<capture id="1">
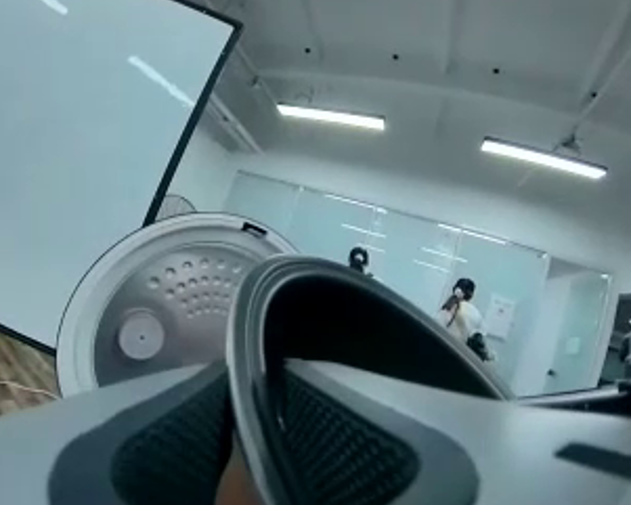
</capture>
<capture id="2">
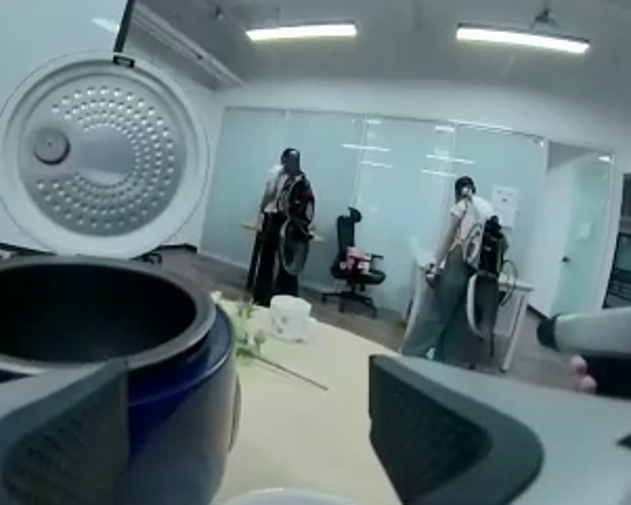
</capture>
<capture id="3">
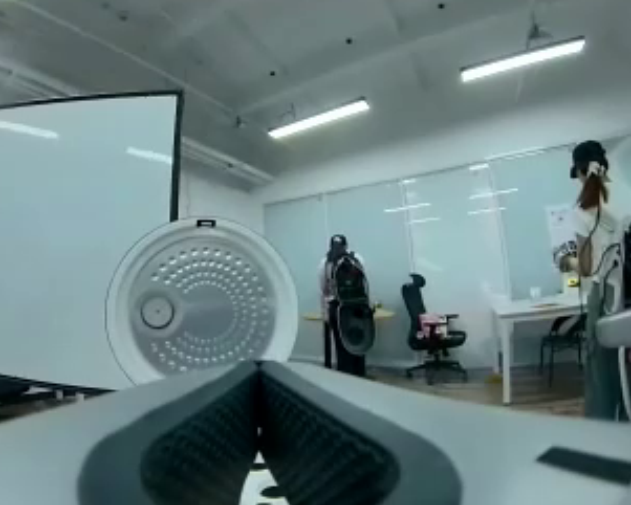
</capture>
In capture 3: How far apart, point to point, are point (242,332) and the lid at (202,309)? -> Approximately 66 millimeters
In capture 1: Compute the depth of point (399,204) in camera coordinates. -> Approximately 4031 millimeters
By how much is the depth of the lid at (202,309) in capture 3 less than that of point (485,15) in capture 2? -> 2481 millimeters
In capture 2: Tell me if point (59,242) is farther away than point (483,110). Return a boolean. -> False
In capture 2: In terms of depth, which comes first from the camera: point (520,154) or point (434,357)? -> Point (434,357)
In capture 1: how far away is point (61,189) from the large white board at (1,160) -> Approximately 160 millimeters
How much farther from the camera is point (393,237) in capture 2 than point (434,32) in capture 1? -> 1211 millimeters
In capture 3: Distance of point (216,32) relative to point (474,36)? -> Approximately 2891 millimeters
